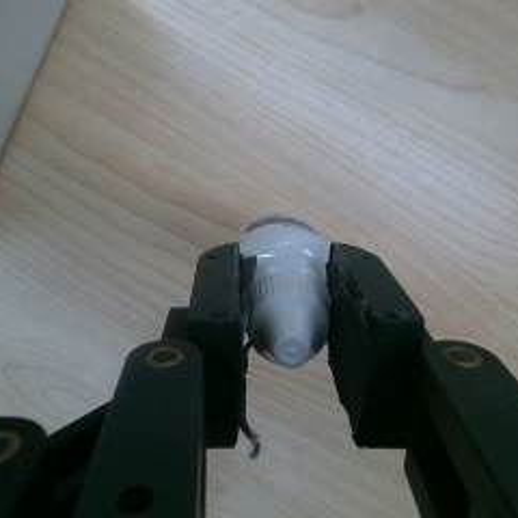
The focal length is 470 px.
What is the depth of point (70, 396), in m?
0.228
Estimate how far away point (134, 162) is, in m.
0.207
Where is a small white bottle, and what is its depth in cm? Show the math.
Position in the image: (288, 307)
Endpoints: (249, 290), (326, 290)
Span in the image = 326 - 249 = 77 px
Real span ≈ 1.6 cm
Depth = focal length * real span / span in the image = 470 * 1.6 / 77 = 9.8 cm
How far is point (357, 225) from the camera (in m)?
0.213
